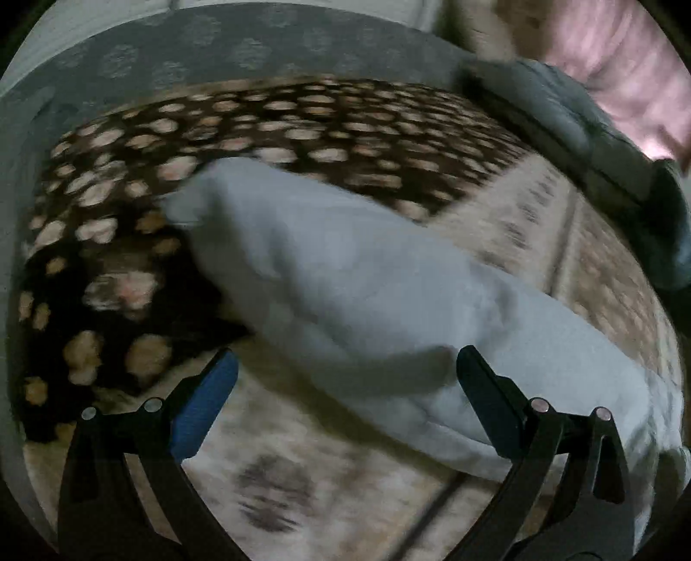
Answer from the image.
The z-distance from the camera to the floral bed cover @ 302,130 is 34.5 centimetres.
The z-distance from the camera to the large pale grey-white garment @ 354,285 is 11.9 centimetres.
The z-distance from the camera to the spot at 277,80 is 44.3 centimetres.
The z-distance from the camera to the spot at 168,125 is 29.2 centimetres.
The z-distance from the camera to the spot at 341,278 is 11.9 centimetres.
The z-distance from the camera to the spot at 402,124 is 44.1 centimetres.
